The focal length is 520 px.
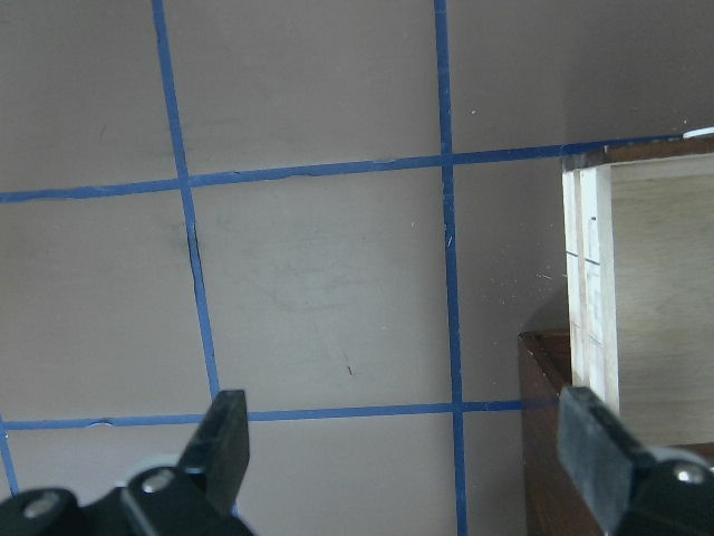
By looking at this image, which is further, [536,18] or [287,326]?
[287,326]

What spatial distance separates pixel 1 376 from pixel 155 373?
0.534 feet

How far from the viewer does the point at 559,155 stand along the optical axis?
17.73 inches

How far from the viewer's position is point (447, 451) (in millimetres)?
515

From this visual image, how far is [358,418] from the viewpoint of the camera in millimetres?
514

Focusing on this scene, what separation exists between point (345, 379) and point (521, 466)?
195 millimetres

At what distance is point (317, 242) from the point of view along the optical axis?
0.480 m

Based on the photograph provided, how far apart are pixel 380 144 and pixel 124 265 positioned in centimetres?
26.7

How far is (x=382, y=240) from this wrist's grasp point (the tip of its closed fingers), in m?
0.322

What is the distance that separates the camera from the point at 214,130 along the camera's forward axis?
0.464 metres

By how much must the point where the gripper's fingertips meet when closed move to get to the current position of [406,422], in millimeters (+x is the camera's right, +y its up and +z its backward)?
(28, -114, -352)

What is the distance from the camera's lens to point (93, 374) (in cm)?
52.2

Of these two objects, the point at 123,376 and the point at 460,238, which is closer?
the point at 460,238

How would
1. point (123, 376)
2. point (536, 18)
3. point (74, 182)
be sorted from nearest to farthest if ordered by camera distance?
point (536, 18) → point (74, 182) → point (123, 376)

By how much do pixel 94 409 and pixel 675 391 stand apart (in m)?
0.522

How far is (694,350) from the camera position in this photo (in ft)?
1.157

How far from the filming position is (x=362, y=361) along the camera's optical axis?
19.72 inches

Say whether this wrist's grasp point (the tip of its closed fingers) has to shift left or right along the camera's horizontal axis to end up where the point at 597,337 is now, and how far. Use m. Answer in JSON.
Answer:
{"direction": "right", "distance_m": 0.127}

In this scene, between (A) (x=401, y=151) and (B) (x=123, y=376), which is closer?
(A) (x=401, y=151)

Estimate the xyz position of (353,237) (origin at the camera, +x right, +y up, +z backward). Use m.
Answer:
(-0.012, 0.027, -0.476)

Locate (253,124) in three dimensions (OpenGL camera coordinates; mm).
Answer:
(-99, 126, -461)

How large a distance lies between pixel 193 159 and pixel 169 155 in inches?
0.90

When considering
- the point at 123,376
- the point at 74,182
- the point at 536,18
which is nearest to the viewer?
the point at 536,18

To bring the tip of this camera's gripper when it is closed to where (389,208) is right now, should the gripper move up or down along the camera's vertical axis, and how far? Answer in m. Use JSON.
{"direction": "up", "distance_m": 0.091}

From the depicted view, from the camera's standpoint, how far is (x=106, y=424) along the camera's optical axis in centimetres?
53.3

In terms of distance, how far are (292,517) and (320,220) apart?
31.2cm

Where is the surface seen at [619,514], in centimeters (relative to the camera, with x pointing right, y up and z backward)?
(3.8, -3.7, -7.8)
